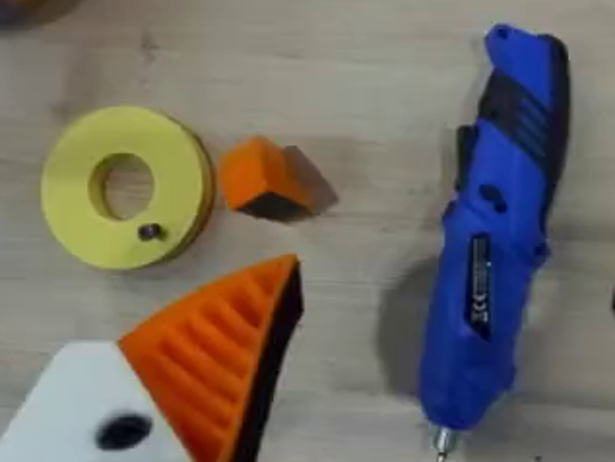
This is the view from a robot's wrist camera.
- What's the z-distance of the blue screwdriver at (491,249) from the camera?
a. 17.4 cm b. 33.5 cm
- b
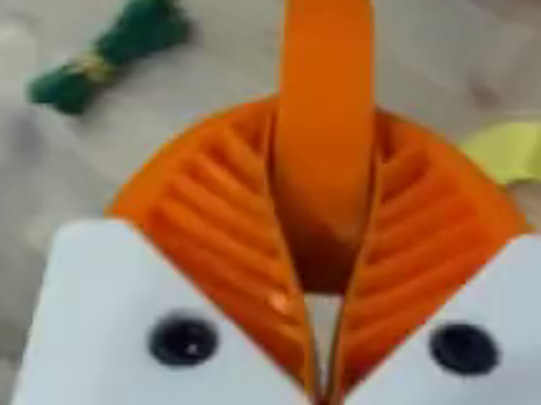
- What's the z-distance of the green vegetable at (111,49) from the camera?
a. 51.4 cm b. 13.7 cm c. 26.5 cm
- a
